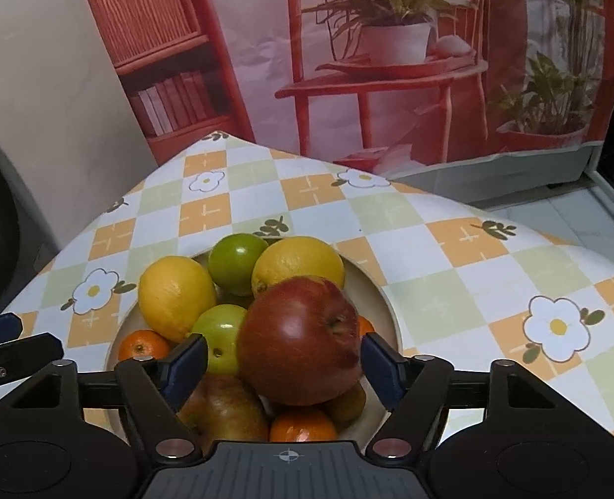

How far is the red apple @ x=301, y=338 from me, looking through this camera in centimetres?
Roughly 12.9 cm.
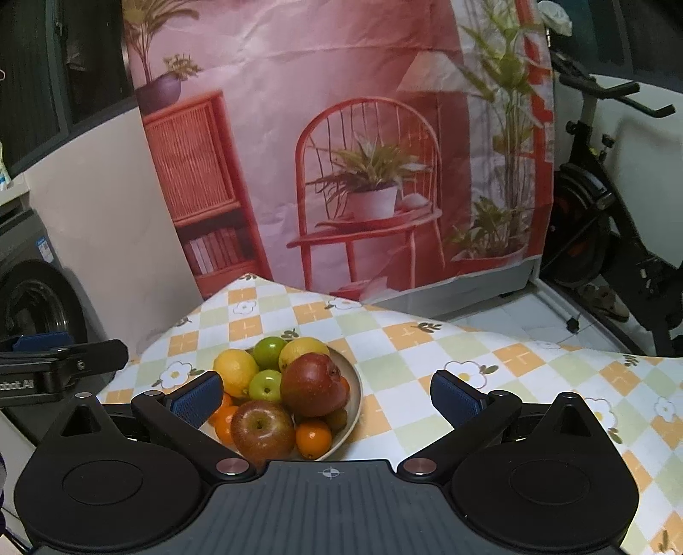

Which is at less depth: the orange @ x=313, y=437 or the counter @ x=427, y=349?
That's the orange.
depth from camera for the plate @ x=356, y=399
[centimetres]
It's roughly 32.7 cm from the lens.
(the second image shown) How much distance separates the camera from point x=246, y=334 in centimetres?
Roughly 48.9 cm.
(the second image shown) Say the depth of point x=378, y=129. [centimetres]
Maybe 73.0 cm.
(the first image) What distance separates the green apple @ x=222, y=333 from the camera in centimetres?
The camera is 19.9 cm from the green apple @ x=222, y=333.
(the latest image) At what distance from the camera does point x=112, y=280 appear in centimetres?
The camera is 107.2 cm from point x=112, y=280.
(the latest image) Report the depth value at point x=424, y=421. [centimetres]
That's 31.2 cm.
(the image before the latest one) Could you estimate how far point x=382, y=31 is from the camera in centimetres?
It's roughly 60.0 cm from the lens.
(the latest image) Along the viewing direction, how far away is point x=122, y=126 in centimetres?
Roughly 79.9 cm.
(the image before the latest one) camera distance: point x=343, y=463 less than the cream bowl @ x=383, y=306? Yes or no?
Yes.
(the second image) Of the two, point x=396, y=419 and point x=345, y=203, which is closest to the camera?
Pretty sure it's point x=396, y=419.
